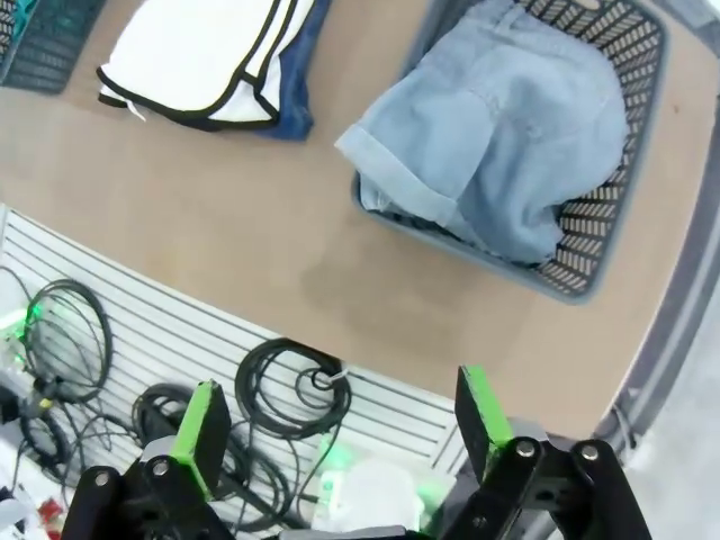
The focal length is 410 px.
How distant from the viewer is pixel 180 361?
0.630 m

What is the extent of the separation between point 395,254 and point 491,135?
0.169 metres

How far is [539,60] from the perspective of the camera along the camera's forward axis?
28.4 centimetres

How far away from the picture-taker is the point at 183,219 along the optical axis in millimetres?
441

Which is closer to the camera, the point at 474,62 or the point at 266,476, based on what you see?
the point at 474,62

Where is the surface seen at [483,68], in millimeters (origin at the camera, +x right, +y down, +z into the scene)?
(102, -178, 298)

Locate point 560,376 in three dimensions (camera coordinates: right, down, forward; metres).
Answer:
(0.245, 0.116, 0.450)

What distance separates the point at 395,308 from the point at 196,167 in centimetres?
27.7

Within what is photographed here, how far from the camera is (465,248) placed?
1.046ft

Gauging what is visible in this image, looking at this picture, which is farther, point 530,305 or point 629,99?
point 530,305

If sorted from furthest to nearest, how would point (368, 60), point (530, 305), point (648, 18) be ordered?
point (530, 305) > point (368, 60) > point (648, 18)

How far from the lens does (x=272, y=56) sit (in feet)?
1.162

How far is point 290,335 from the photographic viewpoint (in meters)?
0.460

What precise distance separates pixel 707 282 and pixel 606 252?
1.522 meters

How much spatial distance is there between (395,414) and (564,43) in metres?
0.556

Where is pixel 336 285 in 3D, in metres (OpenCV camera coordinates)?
(-0.025, 0.004, 0.445)

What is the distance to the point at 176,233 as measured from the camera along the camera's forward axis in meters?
0.445

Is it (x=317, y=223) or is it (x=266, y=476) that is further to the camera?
(x=266, y=476)

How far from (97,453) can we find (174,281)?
535 millimetres

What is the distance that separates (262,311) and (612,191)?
0.384 metres

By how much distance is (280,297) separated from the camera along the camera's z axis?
1.481 feet

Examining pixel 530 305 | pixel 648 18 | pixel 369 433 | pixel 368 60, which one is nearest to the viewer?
pixel 648 18

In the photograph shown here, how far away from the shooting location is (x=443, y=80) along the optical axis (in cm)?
30.2
